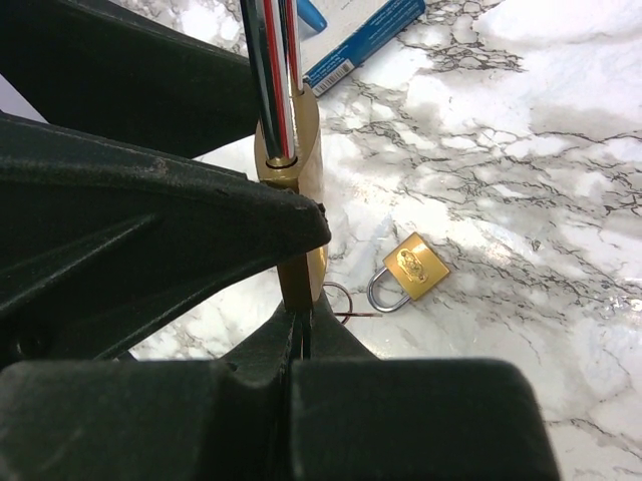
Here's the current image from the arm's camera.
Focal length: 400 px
is the small padlock near (x=417, y=270) over 3 in wide
Write 1 for yes and 0 for no.
Answer: 0
From this vantage point, how far off is the small padlock near (x=417, y=270)? Roughly is fine. Reply in plain English.
Answer: The distance from the camera to the small padlock near (x=417, y=270) is 10 in.
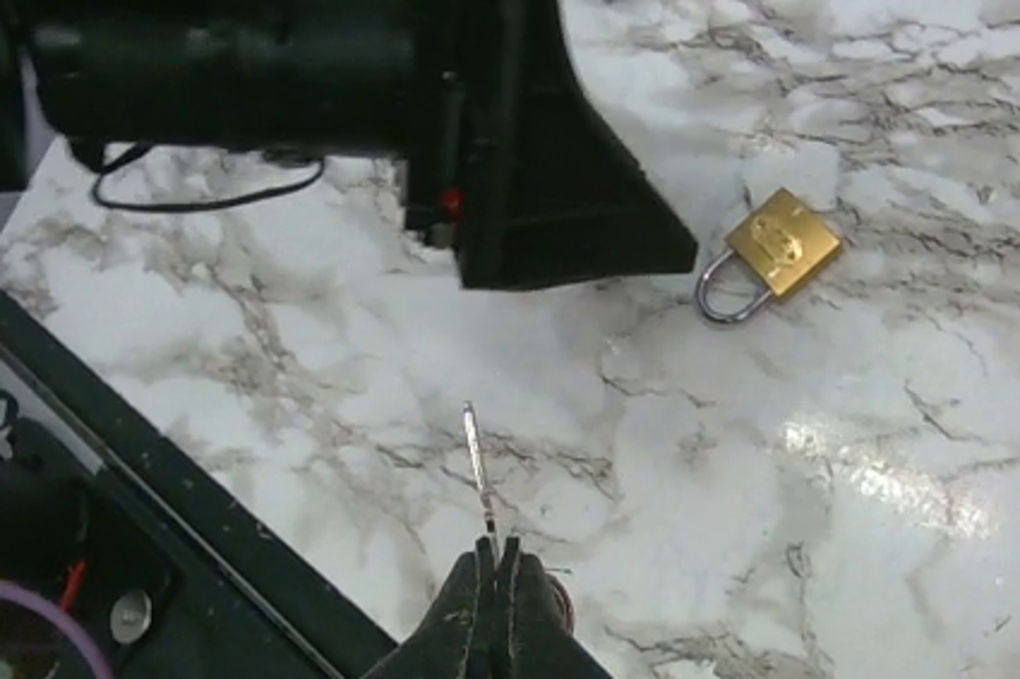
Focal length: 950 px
From this vantage point, how far off is the brass padlock near (x=783, y=241)? Roughly is fine. Reply in plain English.
Answer: The distance from the camera to the brass padlock near (x=783, y=241) is 14 in.
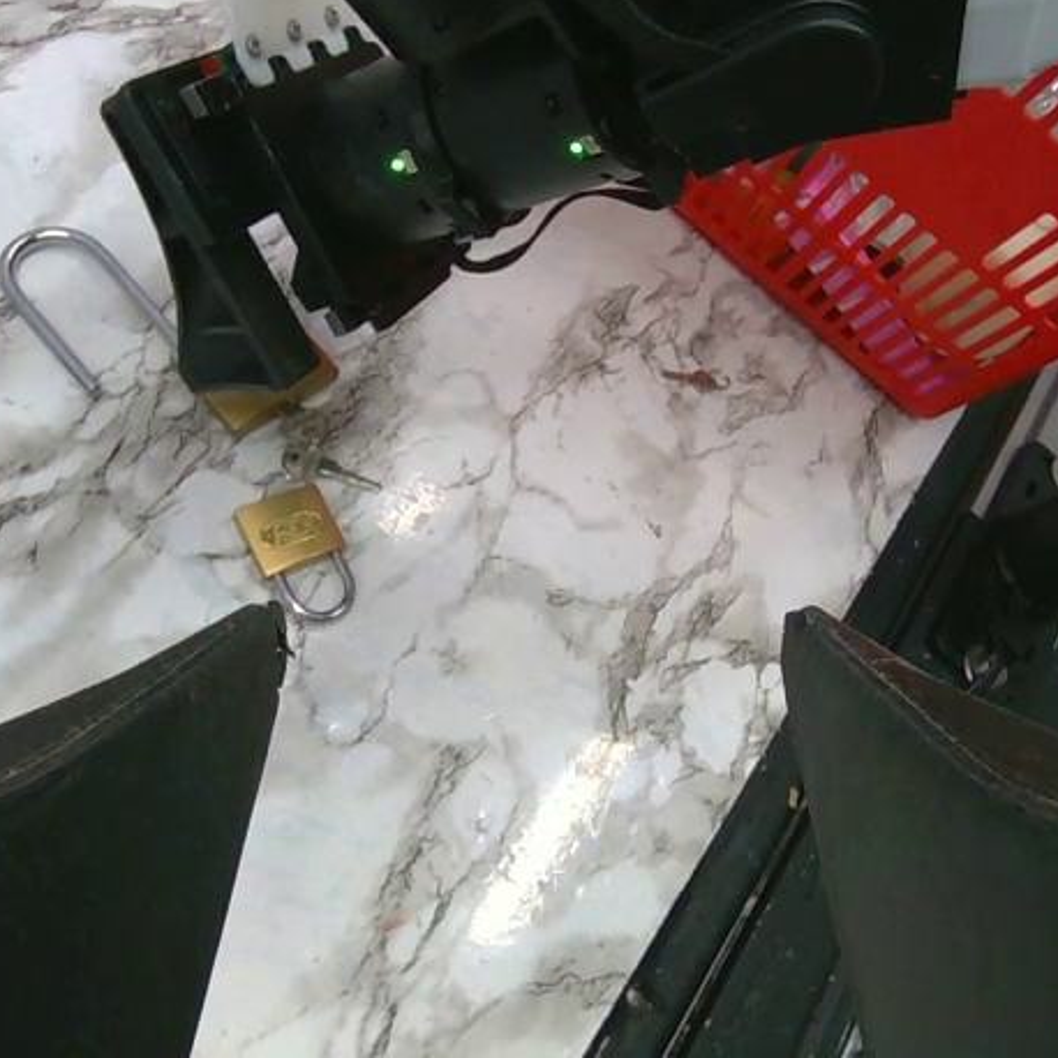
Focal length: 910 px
From this vantage point, how far off is the small padlock near (x=289, y=527)? Roughly is fine. Reply in plain English.
Answer: The distance from the camera to the small padlock near (x=289, y=527) is 15 in.
